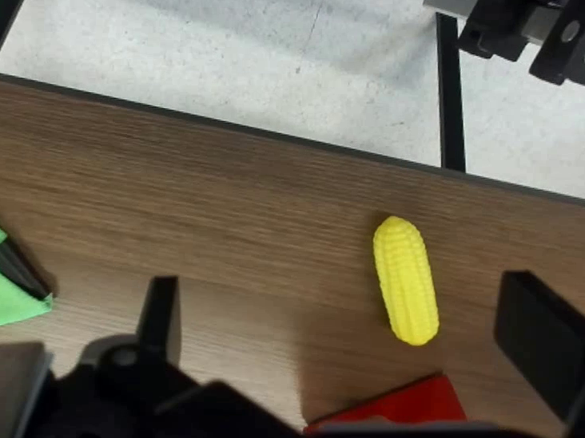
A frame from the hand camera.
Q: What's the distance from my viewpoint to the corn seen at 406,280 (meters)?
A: Approximately 0.375 m.
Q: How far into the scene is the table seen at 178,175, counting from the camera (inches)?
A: Approximately 14.5 in.
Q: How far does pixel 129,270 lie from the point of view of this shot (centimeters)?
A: Approximately 39.6 cm.
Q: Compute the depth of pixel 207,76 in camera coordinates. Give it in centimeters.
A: Approximately 112.3 cm.
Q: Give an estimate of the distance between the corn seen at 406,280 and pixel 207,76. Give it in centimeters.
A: Approximately 84.5 cm.
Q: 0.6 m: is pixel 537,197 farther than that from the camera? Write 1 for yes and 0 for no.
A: 0
